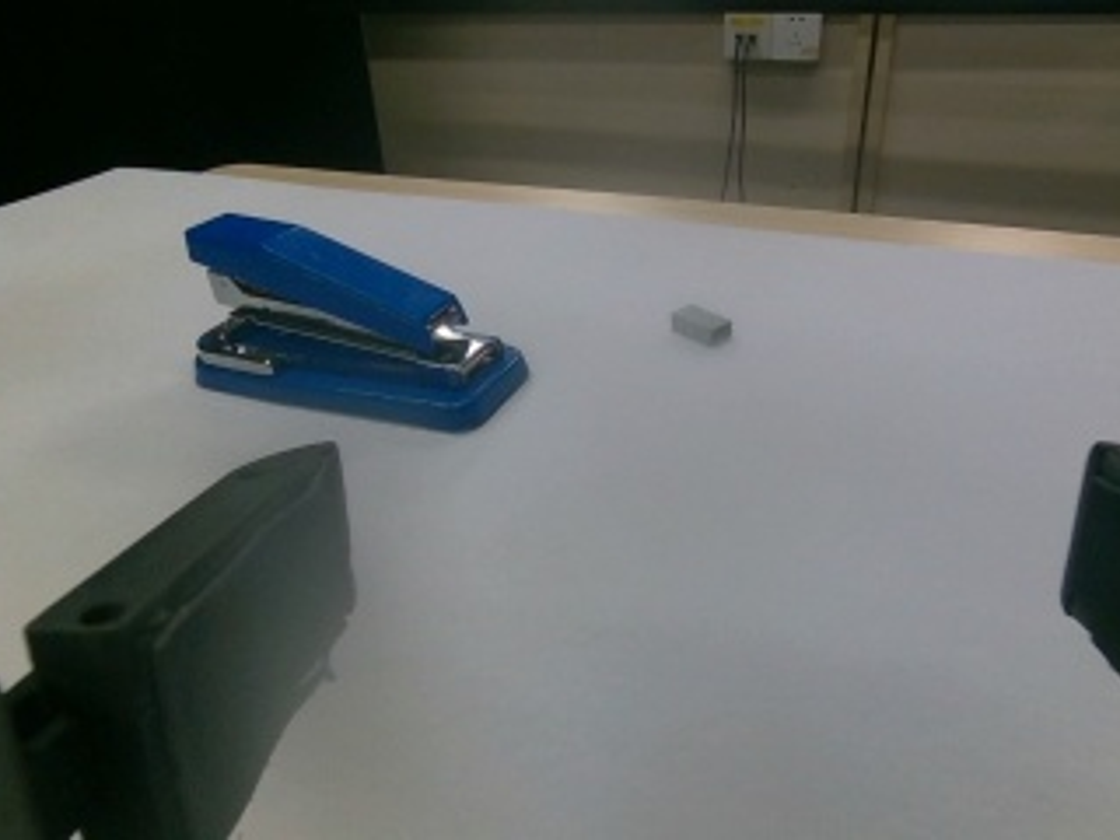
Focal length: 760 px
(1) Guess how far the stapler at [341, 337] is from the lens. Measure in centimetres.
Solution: Approximately 28.5 cm.
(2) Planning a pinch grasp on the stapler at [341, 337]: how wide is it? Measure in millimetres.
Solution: Approximately 57 mm.
